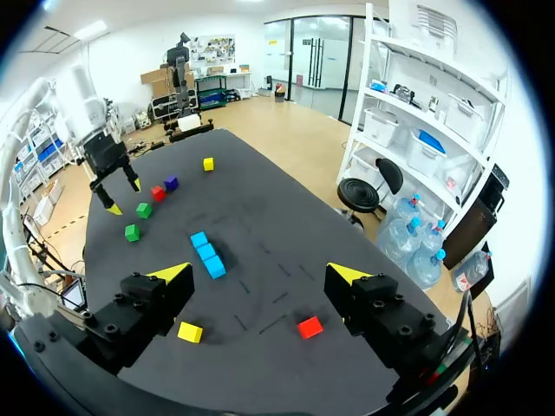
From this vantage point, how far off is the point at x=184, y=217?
approximately 0.44 metres

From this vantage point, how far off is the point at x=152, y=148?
approximately 2.24 metres

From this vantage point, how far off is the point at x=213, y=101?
approximately 3.47 metres

